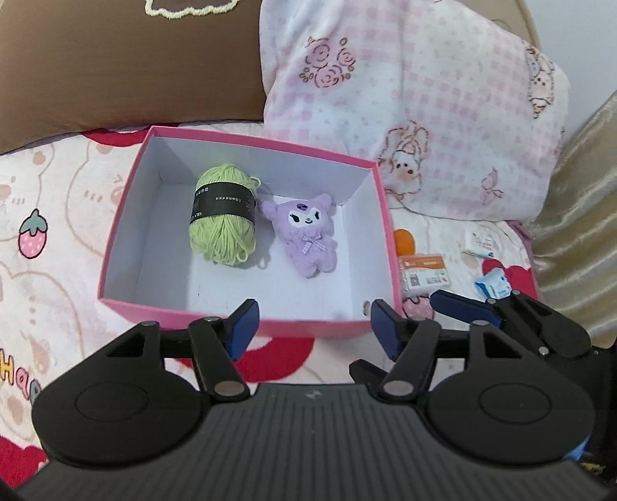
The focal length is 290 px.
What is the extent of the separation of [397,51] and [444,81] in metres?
0.10

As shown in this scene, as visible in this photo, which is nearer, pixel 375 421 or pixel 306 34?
pixel 375 421

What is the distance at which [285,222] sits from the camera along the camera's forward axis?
362 mm

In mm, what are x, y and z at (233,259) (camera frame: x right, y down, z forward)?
(-88, 25, 315)

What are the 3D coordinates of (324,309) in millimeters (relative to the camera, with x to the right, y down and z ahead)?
(17, 93, 365)

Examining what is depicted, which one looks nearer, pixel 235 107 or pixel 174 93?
pixel 174 93

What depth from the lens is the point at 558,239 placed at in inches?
28.17

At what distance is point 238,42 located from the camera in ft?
1.04

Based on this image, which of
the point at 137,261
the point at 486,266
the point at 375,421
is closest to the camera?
the point at 375,421

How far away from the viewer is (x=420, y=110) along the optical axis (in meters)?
0.38

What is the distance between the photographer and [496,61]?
334mm

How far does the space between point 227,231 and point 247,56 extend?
24.7 cm

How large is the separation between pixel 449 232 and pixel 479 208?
0.09m

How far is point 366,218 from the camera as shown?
0.37 m

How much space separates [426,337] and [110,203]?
1.351 feet

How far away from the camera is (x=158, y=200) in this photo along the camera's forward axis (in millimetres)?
355

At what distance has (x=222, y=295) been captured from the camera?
1.089ft

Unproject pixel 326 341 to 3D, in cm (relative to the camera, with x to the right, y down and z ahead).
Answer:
(1.9, 12.9, 34.4)

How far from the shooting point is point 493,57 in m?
0.33

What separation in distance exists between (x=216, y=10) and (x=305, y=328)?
1.349ft

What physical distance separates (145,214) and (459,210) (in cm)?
51.8

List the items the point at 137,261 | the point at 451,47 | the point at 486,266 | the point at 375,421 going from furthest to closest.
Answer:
the point at 486,266, the point at 451,47, the point at 137,261, the point at 375,421

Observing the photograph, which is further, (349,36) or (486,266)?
(486,266)
